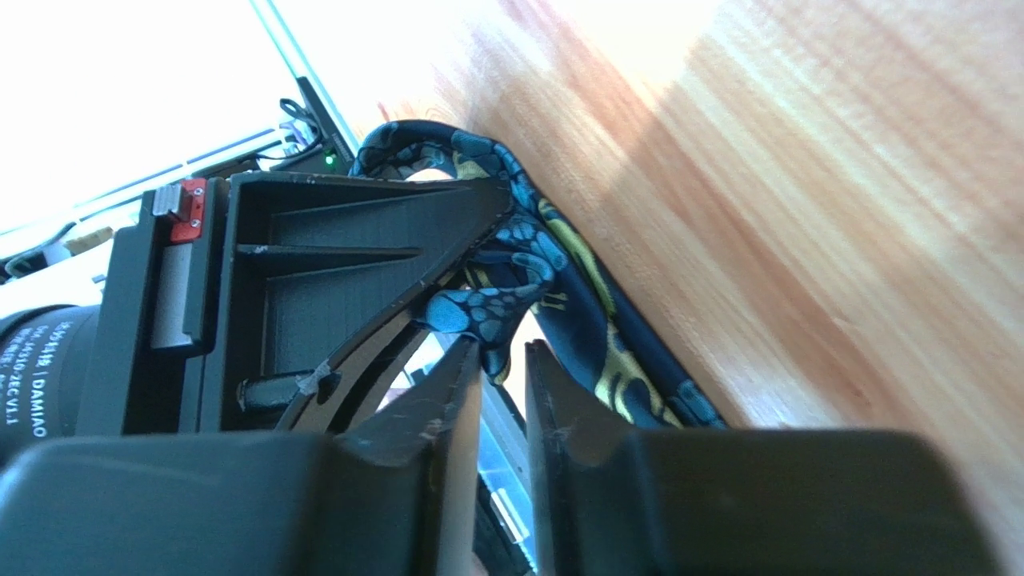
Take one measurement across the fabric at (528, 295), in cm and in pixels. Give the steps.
Actual size ≈ 3.9 cm
Opposite edges: (474, 337), (589, 248)
Size in pixels = √((589 - 474)² + (337 - 248)²) = 145 px
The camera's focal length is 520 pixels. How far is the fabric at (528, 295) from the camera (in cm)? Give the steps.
Depth = focal length · actual size / size in pixels = 520 · 3.9 / 145 = 14.0 cm
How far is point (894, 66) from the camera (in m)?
0.055
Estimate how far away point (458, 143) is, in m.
0.166
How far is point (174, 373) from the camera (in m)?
0.121
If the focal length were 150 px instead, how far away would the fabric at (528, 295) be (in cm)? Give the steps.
Depth = focal length · actual size / size in pixels = 150 · 3.9 / 145 = 4.0 cm
